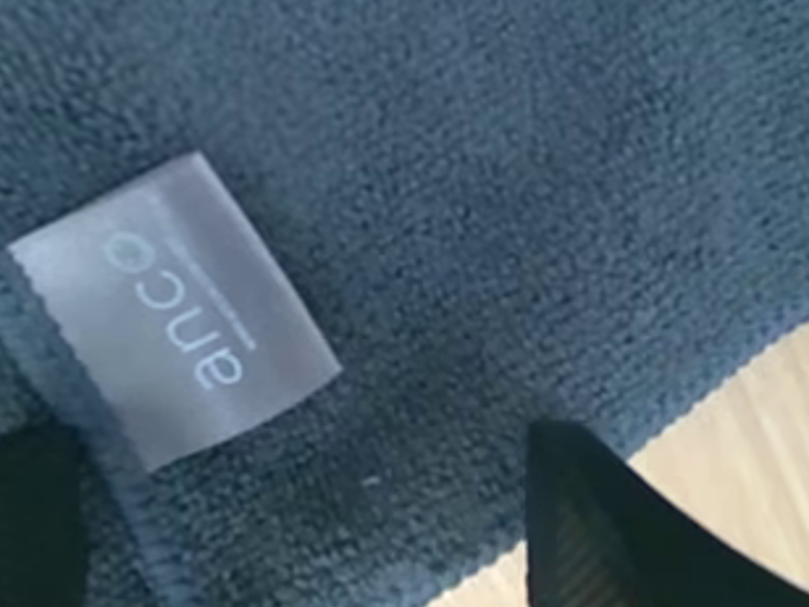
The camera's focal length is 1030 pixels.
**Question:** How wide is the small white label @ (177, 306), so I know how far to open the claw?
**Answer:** 19 millimeters.

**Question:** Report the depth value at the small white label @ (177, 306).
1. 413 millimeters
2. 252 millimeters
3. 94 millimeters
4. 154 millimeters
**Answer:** 3.

